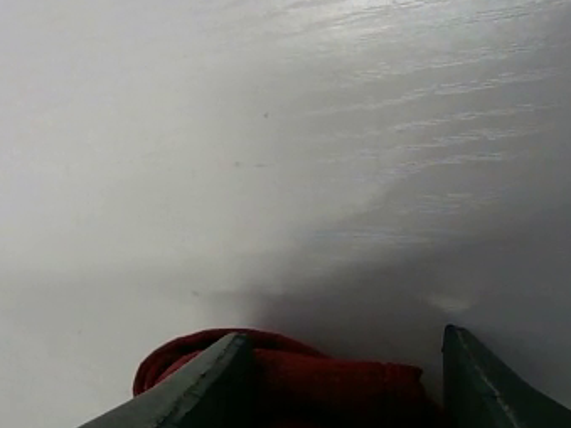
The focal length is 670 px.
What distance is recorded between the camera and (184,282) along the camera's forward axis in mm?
192

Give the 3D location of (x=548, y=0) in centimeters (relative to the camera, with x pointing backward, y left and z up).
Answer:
(-10.4, -4.2, 3.4)

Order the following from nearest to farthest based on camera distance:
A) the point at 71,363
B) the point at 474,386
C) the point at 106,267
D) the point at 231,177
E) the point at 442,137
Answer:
the point at 474,386, the point at 442,137, the point at 231,177, the point at 106,267, the point at 71,363

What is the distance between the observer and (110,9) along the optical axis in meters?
0.162

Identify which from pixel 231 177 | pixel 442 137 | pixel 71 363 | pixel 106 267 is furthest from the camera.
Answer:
pixel 71 363

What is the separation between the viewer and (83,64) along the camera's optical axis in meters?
0.176

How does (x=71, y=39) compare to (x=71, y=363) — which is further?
(x=71, y=363)

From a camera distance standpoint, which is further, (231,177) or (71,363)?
(71,363)

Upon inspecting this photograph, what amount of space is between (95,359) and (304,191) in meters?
0.130

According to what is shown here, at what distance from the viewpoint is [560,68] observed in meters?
0.107

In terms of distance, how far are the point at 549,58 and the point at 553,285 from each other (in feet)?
0.144

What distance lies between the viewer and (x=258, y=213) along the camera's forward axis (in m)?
0.163

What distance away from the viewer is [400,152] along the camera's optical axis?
132mm

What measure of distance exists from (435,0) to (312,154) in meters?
0.043

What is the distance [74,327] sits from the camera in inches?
9.48

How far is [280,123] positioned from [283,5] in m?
0.025

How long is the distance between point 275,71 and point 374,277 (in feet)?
0.163

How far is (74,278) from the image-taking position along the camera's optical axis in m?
0.226

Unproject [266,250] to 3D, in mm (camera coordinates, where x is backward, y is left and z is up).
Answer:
(-166, 4, -9)

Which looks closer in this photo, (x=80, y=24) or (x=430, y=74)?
(x=430, y=74)

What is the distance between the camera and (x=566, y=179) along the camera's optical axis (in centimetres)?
11.4

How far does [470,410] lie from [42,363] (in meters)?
0.207

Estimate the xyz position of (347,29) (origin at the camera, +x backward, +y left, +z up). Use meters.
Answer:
(-0.127, -0.012, 0.035)
